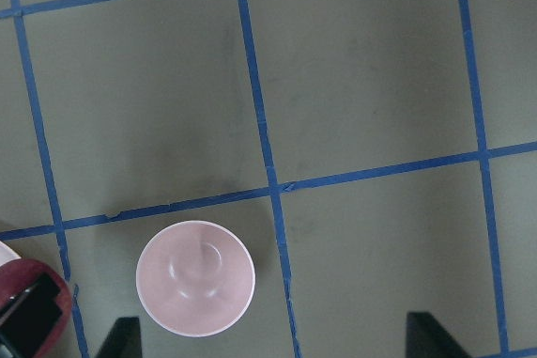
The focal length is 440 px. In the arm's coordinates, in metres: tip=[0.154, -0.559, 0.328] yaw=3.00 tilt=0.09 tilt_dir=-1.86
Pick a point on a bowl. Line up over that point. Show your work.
Bowl: pixel (195, 272)
Going straight down, the gripper lands at: (248, 214)
Offset right in the image: about -0.062 m
Offset up in the image: about -0.063 m
Image right, in the arm's axes = (cos(yaw), sin(yaw)) = (cos(3.00), sin(3.00)) = (-0.990, 0.141)
Image up, in the arm's axes = (-sin(yaw), cos(yaw)) = (-0.141, -0.990)
Move = offset right * image right + offset up * image up = -0.062 * (-0.990, 0.141) + (-0.063) * (-0.141, -0.990) = (0.070, 0.054) m
New position = tip + move = (0.154, -0.559) + (0.070, 0.054) = (0.224, -0.505) m
Distance to move = sqrt(0.070^2 + 0.054^2) = 0.088 m
Lined up to begin with (within 0.02 m)? 0.088 >= 0.02, so no
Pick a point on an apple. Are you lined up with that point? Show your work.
Apple: pixel (12, 278)
Going straight down, the gripper lands at: (248, 214)
Offset right in the image: about -0.185 m
Offset up in the image: about -0.025 m
Image right, in the arm's axes = (cos(yaw), sin(yaw)) = (cos(3.00), sin(3.00)) = (-0.990, 0.141)
Image up, in the arm's axes = (-sin(yaw), cos(yaw)) = (-0.141, -0.990)
Move = offset right * image right + offset up * image up = -0.185 * (-0.990, 0.141) + (-0.025) * (-0.141, -0.990) = (0.187, -0.001) m
New position = tip + move = (0.154, -0.559) + (0.187, -0.001) = (0.341, -0.560) m
Distance to move = sqrt(0.187^2 + (-0.001)^2) = 0.187 m
Lined up (within 0.02 m)? 0.187 >= 0.02, so no
